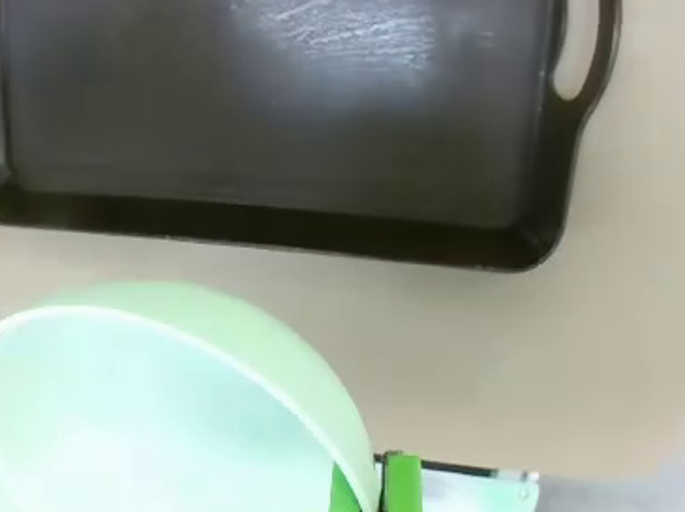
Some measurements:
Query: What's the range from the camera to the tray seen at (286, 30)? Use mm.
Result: 381mm
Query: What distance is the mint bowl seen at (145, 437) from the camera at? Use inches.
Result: 6.8in
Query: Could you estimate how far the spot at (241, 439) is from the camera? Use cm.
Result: 16.8cm
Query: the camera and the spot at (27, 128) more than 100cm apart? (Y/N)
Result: N
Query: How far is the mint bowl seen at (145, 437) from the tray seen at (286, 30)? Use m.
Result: 0.275m
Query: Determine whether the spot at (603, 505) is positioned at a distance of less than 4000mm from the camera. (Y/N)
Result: Y
